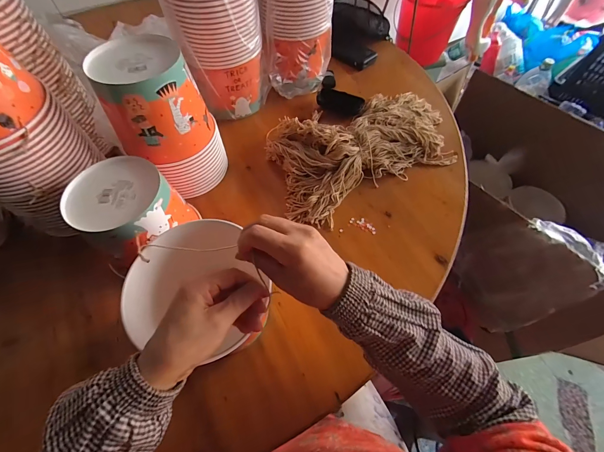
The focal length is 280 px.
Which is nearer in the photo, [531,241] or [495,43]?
[531,241]

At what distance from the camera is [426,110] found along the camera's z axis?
643mm

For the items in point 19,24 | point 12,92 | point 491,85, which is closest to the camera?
point 12,92

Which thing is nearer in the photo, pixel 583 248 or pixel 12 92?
pixel 12 92

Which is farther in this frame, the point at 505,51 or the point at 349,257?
the point at 505,51

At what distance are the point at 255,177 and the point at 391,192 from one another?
10.82 inches

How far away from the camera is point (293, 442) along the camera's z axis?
426 mm

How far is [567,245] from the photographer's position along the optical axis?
56.1cm

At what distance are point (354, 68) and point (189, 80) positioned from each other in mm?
495

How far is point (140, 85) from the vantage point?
0.374 meters

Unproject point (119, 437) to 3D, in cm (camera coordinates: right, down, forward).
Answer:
(-13.5, 15.6, 20.8)

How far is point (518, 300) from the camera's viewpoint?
672 mm

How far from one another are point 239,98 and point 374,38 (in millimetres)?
460

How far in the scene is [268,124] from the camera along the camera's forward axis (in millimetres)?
659

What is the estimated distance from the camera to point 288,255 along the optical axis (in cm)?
24.2

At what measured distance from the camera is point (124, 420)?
21.1cm

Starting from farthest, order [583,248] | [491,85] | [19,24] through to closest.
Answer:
[491,85]
[583,248]
[19,24]

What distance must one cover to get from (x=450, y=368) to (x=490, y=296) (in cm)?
55.3

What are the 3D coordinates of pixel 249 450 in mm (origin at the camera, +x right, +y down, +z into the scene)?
(-65, 281, 354)

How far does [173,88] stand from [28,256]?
16.44 inches

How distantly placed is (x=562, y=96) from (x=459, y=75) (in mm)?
974

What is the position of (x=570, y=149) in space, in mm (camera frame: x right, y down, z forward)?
(801, -227, 842)

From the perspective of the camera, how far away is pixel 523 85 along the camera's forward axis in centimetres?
147.8
